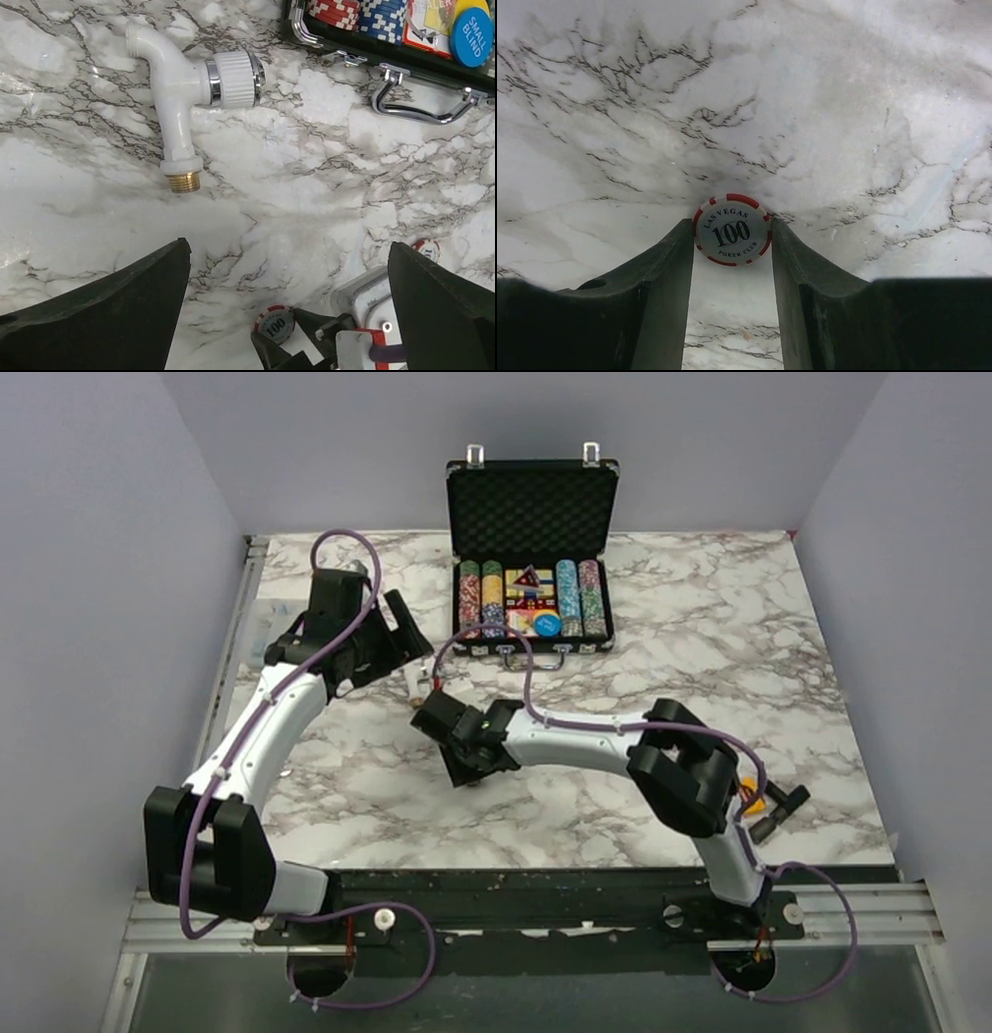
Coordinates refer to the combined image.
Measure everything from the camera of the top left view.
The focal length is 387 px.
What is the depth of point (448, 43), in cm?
33.9
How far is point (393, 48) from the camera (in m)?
0.298
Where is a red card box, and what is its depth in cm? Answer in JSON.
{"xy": [435, 7], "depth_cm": 32.2}
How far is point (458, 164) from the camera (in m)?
0.426
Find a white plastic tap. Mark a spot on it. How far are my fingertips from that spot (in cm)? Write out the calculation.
Where the fingertips would meet: pixel (288, 252), depth ~ 14.9 cm
White plastic tap: pixel (189, 84), depth ~ 24.4 cm
Forward = object depth - fingertip depth = 24.4 - 14.9 = 9.5 cm
Right of the fingertips ~ -6.7 cm
Down from the fingertips ~ -9.4 cm
Distance = sqrt(forward**2 + right**2 + down**2) = sqrt(9.5**2 + (-6.7)**2 + (-9.4)**2) = 14.9 cm
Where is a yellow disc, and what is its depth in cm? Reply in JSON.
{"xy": [470, 4], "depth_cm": 33.7}
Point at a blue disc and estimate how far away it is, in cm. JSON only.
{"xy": [471, 38], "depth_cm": 33.8}
